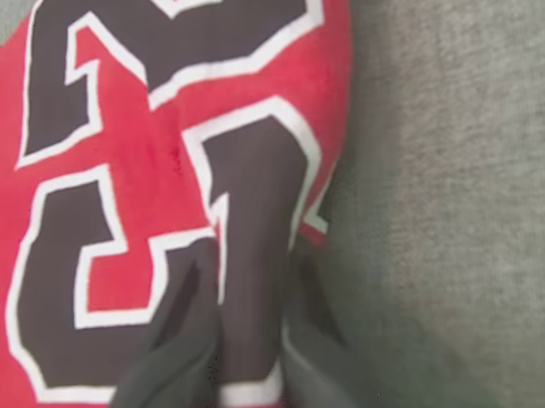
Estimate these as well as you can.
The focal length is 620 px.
Q1. Which is closest to the camera between the spot at pixel (247, 215) and the spot at pixel (353, 257)?
A1. The spot at pixel (247, 215), I think.

Q2. Where along the depth axis is the spot at pixel (264, 344), counting from the camera?
A2. Around 8.1 cm.

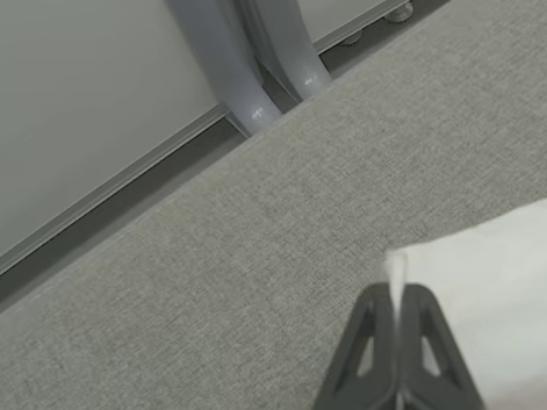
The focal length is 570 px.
Q3. Which is closest to the camera between the spot at pixel (307, 119) and the spot at pixel (504, 192)?
A3. The spot at pixel (504, 192), I think.

Q4. Where along the depth axis is the spot at pixel (297, 202), counting from the camera?
A4. Around 21.7 cm.

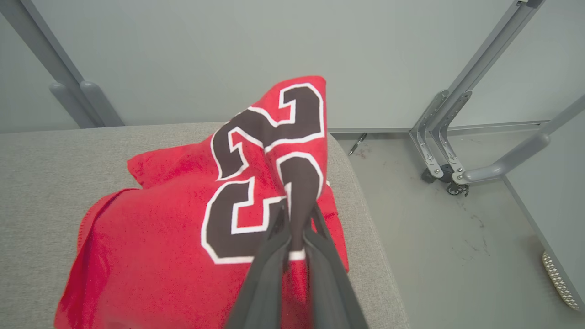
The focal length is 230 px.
Q5. Which is closest to the camera between the spot at pixel (381, 54) and the spot at pixel (78, 23)?
A5. The spot at pixel (78, 23), I think.

Q6. Where along the depth axis is the spot at pixel (532, 225), counting from the camera?
A6. Around 61.2 cm.

